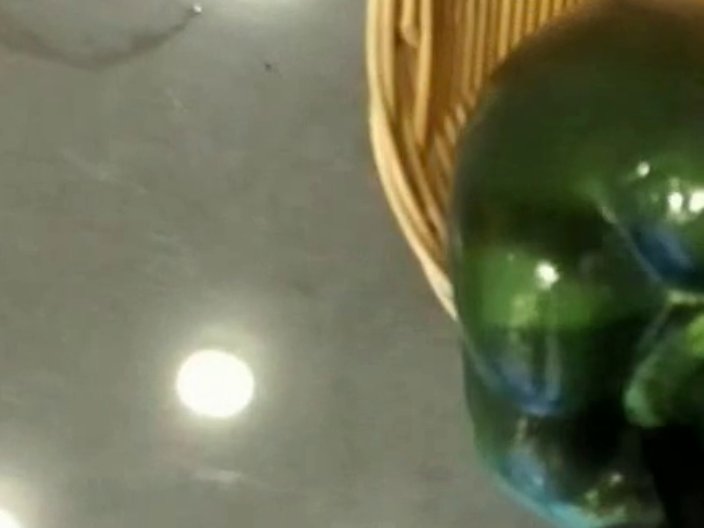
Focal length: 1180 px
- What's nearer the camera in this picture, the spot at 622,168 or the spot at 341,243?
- The spot at 622,168.
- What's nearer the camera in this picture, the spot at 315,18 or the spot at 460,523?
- The spot at 315,18.
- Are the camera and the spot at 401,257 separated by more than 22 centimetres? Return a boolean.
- True
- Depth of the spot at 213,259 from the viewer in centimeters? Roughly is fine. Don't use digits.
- Thirty centimetres.
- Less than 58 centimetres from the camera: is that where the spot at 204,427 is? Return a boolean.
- True
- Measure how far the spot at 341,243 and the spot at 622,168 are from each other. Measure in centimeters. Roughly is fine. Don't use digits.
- Fifteen centimetres.
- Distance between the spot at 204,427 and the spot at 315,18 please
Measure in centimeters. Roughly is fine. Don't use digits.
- Eleven centimetres.
